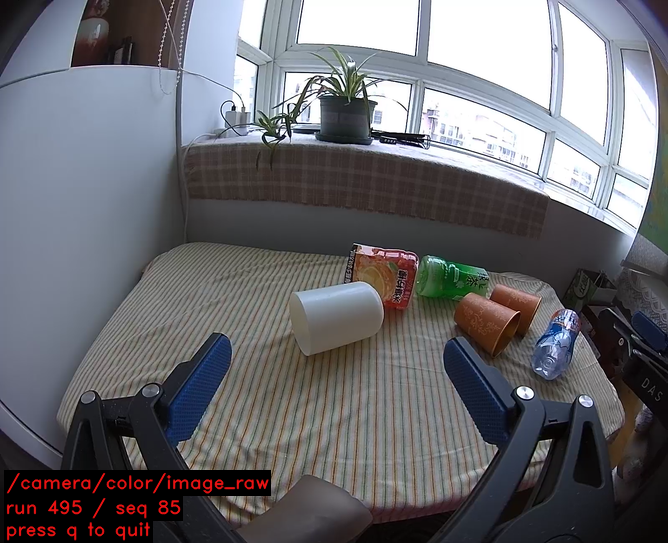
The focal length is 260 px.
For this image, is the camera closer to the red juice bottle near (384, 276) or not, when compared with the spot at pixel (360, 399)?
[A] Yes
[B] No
B
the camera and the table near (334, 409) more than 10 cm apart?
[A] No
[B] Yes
B
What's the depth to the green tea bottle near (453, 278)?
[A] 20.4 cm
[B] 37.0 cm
B
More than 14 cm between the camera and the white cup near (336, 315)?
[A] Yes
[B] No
A
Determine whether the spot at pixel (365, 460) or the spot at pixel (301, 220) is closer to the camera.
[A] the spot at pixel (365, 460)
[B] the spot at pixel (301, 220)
A
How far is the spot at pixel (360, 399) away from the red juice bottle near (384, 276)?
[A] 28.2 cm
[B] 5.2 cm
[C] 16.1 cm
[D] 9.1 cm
C
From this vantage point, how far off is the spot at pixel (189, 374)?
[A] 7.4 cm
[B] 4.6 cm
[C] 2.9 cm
A
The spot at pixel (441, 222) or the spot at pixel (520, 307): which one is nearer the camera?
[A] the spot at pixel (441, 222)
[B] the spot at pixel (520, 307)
B
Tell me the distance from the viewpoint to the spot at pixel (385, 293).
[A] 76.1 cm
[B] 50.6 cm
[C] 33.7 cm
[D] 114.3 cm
C
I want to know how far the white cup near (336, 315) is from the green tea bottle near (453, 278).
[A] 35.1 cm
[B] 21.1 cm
B
